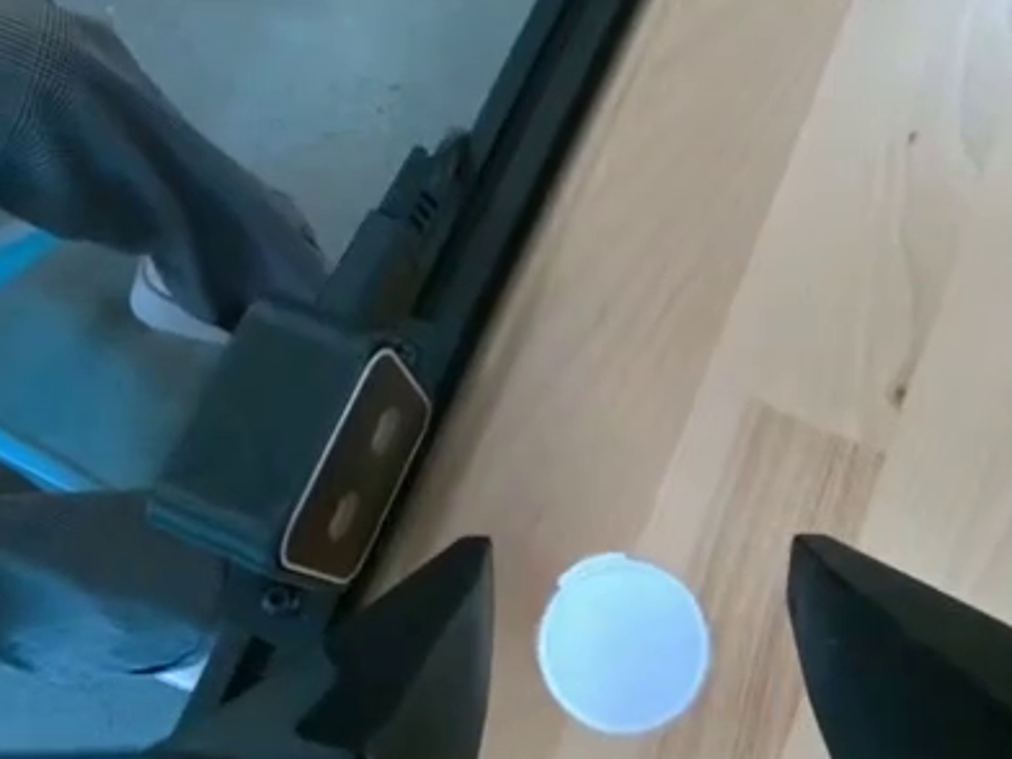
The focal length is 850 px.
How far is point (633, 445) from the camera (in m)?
0.202
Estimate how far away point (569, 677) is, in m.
0.130
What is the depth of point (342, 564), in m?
0.166
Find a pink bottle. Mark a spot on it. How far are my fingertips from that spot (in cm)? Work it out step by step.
Where the fingertips would meet: pixel (652, 582), depth ≈ 10.9 cm
Pink bottle: pixel (623, 644), depth ≈ 13.1 cm
Forward = object depth − fingertip depth = 13.1 − 10.9 = 2.2 cm
Right of the fingertips ≈ -0.2 cm
Down from the fingertips ≈ 1.4 cm
Total distance = √(forward² + right² + down²) = √(2.2² + (-0.2)² + 1.4²) = 2.6 cm
